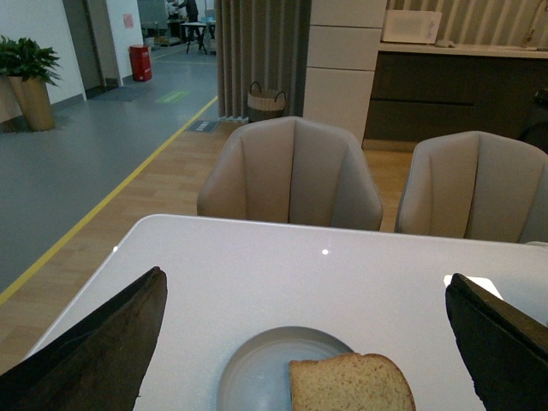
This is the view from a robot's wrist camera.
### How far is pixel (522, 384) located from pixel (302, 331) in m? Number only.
0.446

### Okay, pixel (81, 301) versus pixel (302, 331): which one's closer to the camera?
pixel (302, 331)

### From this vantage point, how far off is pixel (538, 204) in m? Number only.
0.883

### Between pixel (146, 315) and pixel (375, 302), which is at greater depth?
pixel (375, 302)

